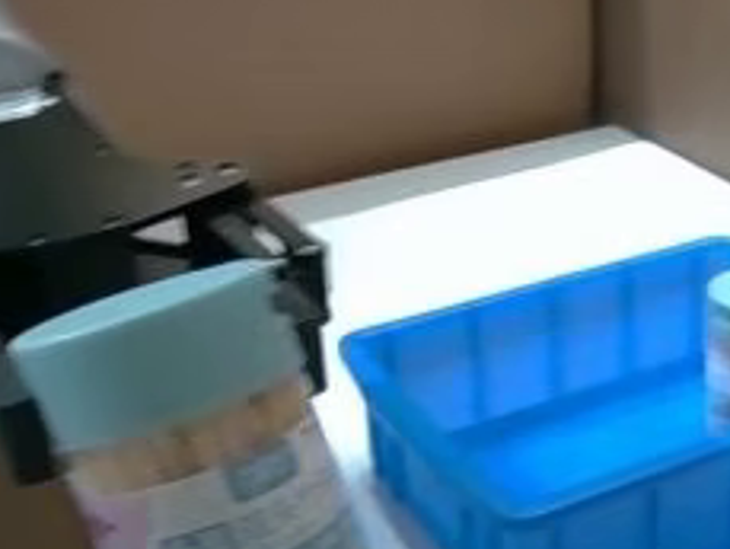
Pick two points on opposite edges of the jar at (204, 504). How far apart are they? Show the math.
Physical size ≈ 4.5 cm
Edge pixels: (94, 547), (329, 457)
Apparent size = √((329 − 94)² + (547 − 457)²) = 252 px
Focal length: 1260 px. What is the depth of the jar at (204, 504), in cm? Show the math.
Depth = focal length × physical size ÷ apparent size = 1260 × 4.5 ÷ 252 = 22.5 cm
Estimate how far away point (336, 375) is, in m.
0.71
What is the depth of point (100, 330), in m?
0.21
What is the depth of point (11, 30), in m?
0.35
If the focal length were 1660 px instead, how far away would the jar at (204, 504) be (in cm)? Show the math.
Depth = focal length × physical size ÷ apparent size = 1660 × 4.5 ÷ 252 = 29.6 cm
